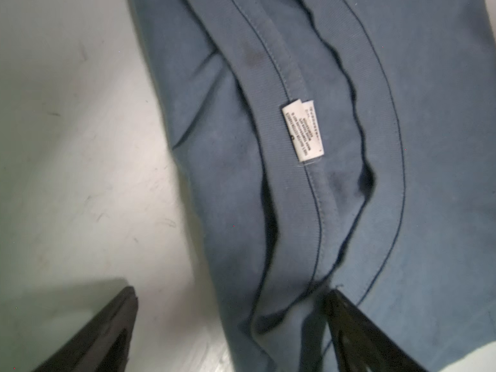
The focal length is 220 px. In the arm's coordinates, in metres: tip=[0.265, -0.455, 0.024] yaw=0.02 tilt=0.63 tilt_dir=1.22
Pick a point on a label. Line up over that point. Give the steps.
Label: pixel (299, 113)
Where the gripper would land: (233, 297)
Error right in the image ≈ 0.030 m
Error up in the image ≈ 0.077 m
Image right, in the arm's axes = (cos(yaw), sin(yaw)) = (cos(0.02), sin(0.02)) = (1.000, 0.020)
Image up, in the arm's axes = (-sin(yaw), cos(yaw)) = (-0.020, 1.000)
Move = error right × image right + error up × image up = 0.030 × (1.000, 0.020) + 0.077 × (-0.020, 1.000) = (0.028, 0.078) m
Goal = tip + move = (0.265, -0.455) + (0.028, 0.078) = (0.293, -0.377) m
Distance to move = √(0.028² + 0.078²) = 0.083 m
Lined up before moving (within 0.02 m)? 0.083 ≥ 0.02, so no
